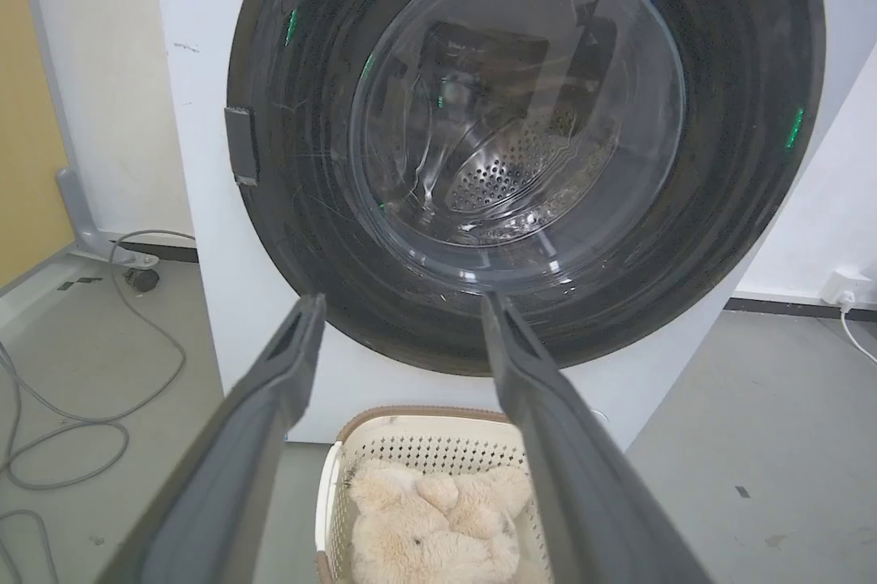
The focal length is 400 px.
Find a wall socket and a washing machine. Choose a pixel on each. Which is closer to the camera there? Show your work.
Wall socket: pixel (846, 281), depth ≈ 105.7 cm
Washing machine: pixel (535, 151), depth ≈ 42.0 cm
Compare the depths: 42.0 < 105.7
Answer: washing machine
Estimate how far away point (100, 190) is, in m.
0.92
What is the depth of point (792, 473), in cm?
67.5
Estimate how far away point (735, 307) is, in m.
1.11
